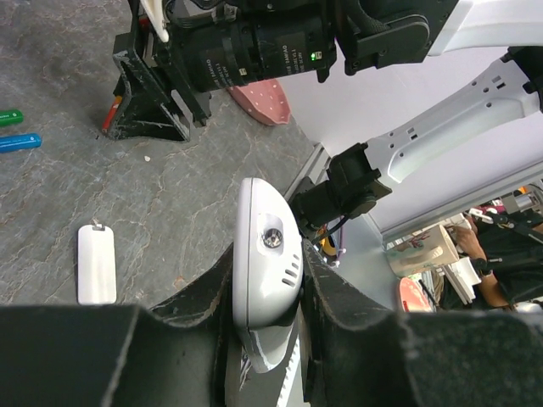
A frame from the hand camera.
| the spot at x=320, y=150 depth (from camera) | 78.8cm |
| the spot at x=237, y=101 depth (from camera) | 55.8cm |
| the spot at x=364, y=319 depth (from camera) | 6.9cm |
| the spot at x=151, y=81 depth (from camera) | 23.5cm |
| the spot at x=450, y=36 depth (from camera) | 25.5cm |
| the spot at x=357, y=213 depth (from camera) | 48.4cm |
